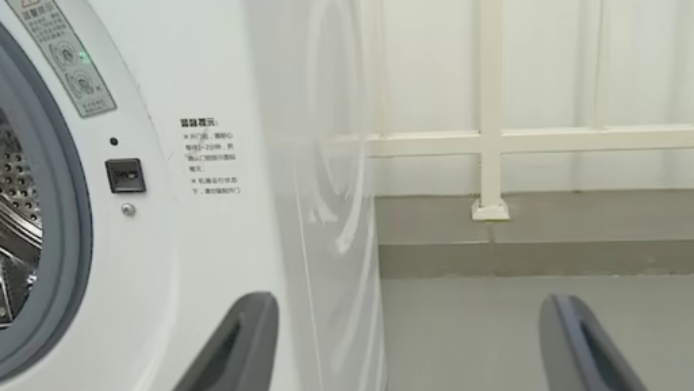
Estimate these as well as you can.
Question: How far off is the point at (279, 89) from whoever took this picture?
Answer: 39.6cm.

Question: Could you estimate how far the point at (413, 114) is from the camera?
Answer: 132.0cm.

Question: Is the point at (490, 42) more distant from the camera than 200cm? Return a boolean.
Answer: False

Question: From the camera, how far is the point at (77, 326)?
Answer: 45.2cm.

Question: Is the distance from the camera to the point at (659, 60) smaller than the distance from the camera to the point at (35, 73)? Return a boolean.
Answer: False

Question: How far from the point at (659, 60) is the point at (413, 114)?
Answer: 46.5cm.

